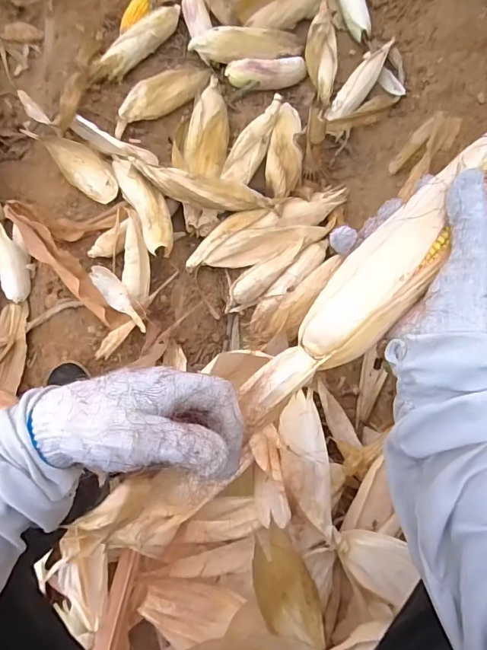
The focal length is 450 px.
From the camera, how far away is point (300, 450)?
64.6 centimetres

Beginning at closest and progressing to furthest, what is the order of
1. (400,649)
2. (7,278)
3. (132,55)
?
(400,649) < (7,278) < (132,55)

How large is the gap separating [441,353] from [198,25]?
3.224ft

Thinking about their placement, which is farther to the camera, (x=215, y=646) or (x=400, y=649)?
(x=215, y=646)

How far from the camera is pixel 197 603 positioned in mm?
645

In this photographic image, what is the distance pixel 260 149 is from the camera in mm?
890

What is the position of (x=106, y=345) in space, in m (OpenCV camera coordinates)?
(-0.236, 0.036, 0.772)

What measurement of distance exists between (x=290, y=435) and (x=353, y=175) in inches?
22.87

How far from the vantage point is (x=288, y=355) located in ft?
1.19

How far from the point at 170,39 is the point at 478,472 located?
108.6cm

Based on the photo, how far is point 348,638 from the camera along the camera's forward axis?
614 mm

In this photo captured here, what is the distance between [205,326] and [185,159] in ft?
1.11

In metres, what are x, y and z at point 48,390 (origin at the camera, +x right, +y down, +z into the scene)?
(-0.137, 0.046, 0.313)

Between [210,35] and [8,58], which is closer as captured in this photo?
[210,35]

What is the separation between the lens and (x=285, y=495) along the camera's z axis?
0.64 m

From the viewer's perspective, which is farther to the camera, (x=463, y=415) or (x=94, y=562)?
(x=94, y=562)

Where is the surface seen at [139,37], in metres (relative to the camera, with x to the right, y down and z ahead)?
(-0.224, -0.618, 0.960)

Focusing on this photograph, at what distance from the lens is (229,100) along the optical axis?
97.2 cm

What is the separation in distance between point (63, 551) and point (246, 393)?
1.849 ft

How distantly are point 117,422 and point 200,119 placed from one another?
2.548 ft

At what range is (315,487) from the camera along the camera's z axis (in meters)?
0.64

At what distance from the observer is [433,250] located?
32.4 cm

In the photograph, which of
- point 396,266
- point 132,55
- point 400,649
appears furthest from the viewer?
point 132,55
